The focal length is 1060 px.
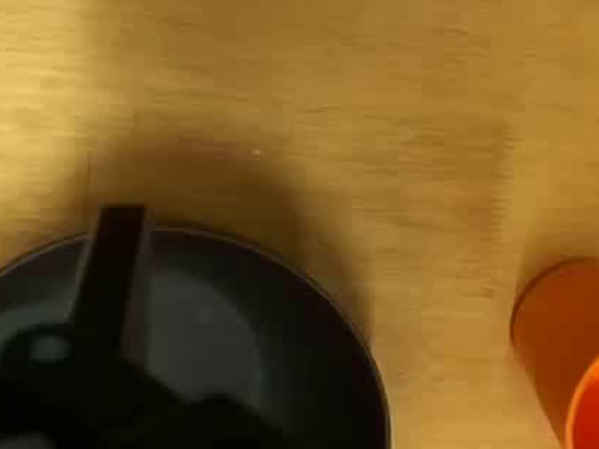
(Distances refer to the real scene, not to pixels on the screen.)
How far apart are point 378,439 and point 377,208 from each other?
93mm

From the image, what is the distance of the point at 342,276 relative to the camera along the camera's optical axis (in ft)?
1.451

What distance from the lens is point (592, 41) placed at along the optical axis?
1.390 ft

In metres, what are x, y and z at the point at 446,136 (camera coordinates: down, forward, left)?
(-0.036, 0.429, -0.059)

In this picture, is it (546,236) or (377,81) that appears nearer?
(377,81)

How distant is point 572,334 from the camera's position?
0.402 metres

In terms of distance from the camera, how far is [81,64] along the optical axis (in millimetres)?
398

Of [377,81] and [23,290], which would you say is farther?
[377,81]

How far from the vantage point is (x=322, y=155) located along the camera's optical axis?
424 mm

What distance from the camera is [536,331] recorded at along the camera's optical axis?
1.416 feet

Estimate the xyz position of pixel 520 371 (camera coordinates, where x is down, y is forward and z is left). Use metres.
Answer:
(0.062, 0.468, -0.094)

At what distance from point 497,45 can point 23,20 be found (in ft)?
0.606

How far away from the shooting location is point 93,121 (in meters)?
0.407

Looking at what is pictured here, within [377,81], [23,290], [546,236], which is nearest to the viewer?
[23,290]

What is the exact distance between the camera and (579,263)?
452 mm

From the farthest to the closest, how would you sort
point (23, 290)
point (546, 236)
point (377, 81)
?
point (546, 236) → point (377, 81) → point (23, 290)

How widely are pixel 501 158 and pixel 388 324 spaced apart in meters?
0.084

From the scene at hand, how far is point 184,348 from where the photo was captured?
17.31 inches

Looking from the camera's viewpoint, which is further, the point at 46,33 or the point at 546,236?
the point at 546,236

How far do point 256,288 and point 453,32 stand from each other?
0.127 meters

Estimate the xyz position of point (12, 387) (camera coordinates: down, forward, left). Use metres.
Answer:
(0.017, 0.110, 0.030)

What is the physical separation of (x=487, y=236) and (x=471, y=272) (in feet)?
0.055

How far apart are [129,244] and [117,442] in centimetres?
5.0
